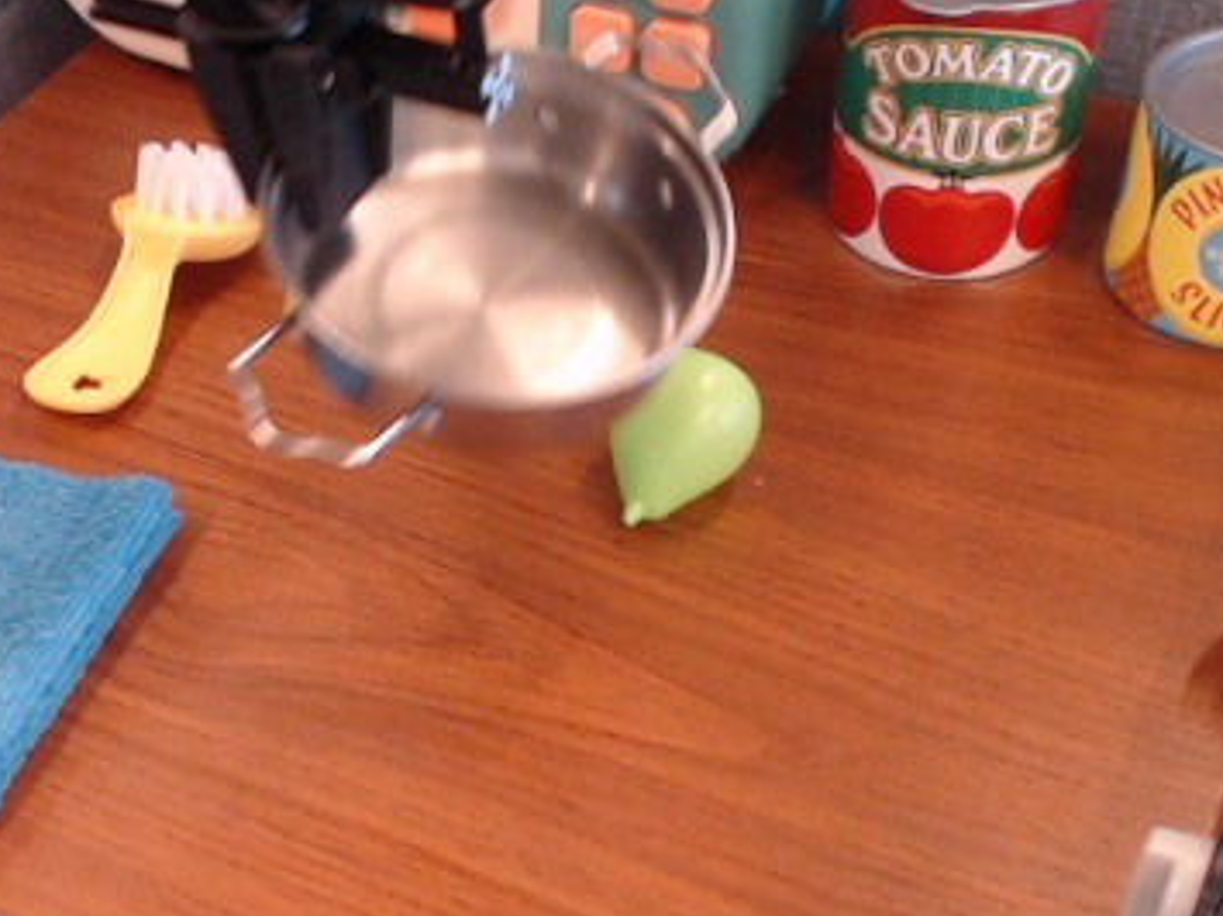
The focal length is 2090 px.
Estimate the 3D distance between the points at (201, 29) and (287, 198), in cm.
4.7
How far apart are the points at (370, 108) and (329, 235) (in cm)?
3.2
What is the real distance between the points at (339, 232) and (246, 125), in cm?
2.9
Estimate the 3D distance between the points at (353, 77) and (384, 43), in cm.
0.9
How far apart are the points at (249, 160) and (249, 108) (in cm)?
1.1
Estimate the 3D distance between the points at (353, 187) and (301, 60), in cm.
3.2
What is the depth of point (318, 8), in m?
0.413
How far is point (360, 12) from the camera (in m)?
0.413
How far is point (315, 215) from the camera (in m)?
0.444
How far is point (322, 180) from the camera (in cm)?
43.4
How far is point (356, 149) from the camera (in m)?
0.443
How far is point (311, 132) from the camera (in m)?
0.424
